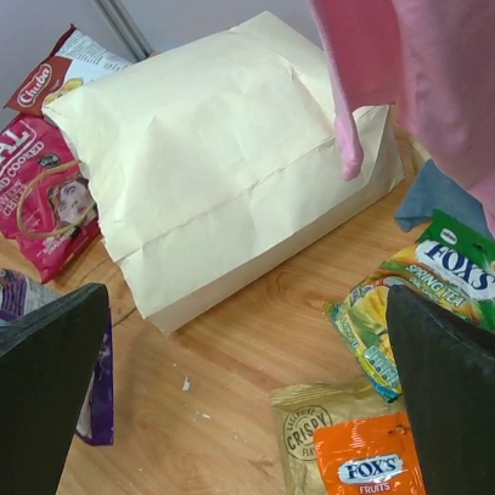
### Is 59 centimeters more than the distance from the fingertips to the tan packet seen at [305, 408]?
Yep.

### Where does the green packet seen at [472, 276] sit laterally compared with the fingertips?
Right: 17.7 centimeters.

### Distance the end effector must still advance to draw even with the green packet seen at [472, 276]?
14.4 centimeters.

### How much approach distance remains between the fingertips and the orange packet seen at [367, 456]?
1.2 centimeters.

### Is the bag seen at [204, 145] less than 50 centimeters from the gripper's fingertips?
Yep.

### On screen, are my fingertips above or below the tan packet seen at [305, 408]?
Above.

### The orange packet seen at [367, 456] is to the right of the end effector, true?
Yep.

